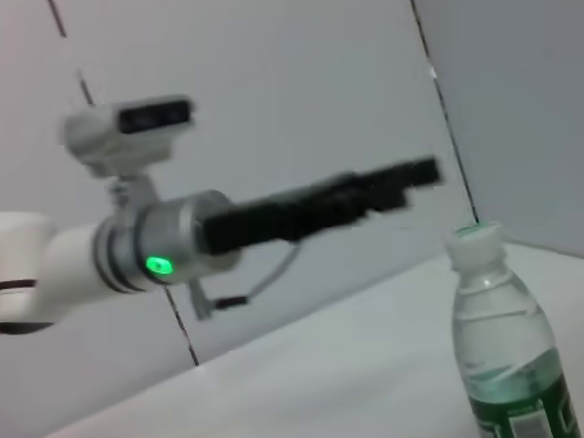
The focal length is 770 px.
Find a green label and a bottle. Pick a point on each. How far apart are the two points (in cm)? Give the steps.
Green label: pixel (530, 434), depth ≈ 45.2 cm
Bottle: pixel (508, 360), depth ≈ 44.7 cm
Offset across the image ≈ 4.6 cm
Depth offset = 45.2 - 44.7 = 0.5 cm
Distance = √(offset across the image² + depth offset²) = √(4.6² + 0.5²) = 4.6 cm
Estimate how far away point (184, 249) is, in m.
0.52
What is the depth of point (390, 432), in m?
0.63
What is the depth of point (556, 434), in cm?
45.5
